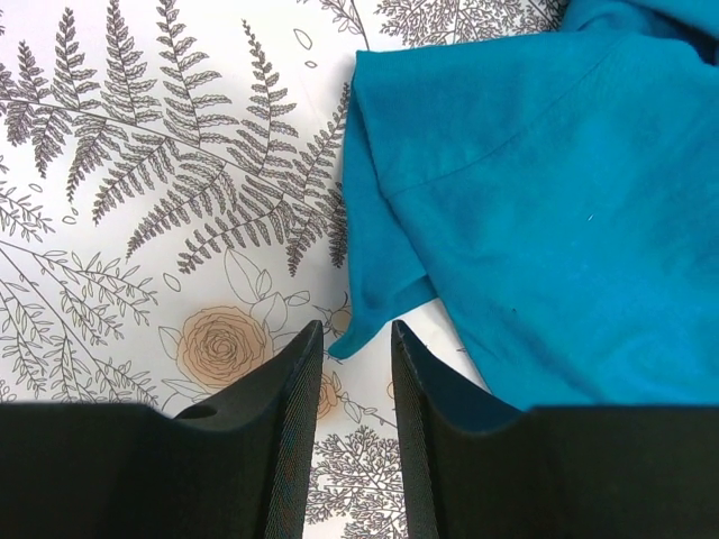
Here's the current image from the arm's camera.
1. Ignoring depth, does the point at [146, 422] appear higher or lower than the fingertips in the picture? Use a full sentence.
The point at [146, 422] is lower in the picture.
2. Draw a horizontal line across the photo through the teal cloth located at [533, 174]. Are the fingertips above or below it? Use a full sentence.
The fingertips appear below the teal cloth located at [533, 174] in the photo.
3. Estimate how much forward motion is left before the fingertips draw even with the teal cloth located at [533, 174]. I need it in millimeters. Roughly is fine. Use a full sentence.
Along the tool axis, the teal cloth located at [533, 174] sits beyond the tool tip by 49mm.
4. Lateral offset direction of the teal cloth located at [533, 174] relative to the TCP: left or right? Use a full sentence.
With the gripper as reference, the teal cloth located at [533, 174] sits to the right.
